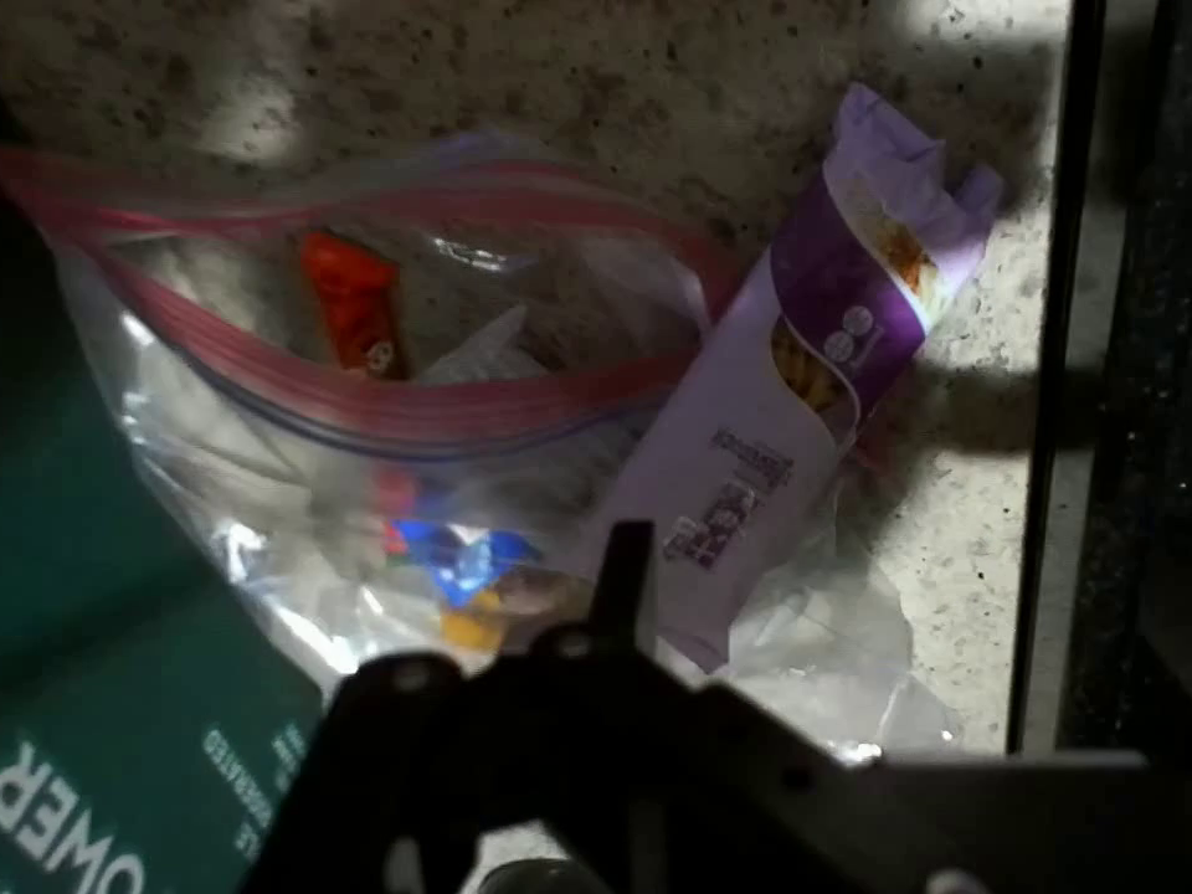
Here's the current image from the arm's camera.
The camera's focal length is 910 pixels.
Give the depth of the Ziploc bag near (383, 416) relative to the camera. (in cm) No need to be exact. (Use NOT_FOUND if it's out of view.)
Roughly 29cm from the viewpoint.

Find the red-orange wrapper. Give the pixel, then the depth in cm. (Use NOT_FOUND if it's out of view.)
(352, 299), 27cm

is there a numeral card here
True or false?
false

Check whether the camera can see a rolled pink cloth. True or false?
false

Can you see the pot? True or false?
false

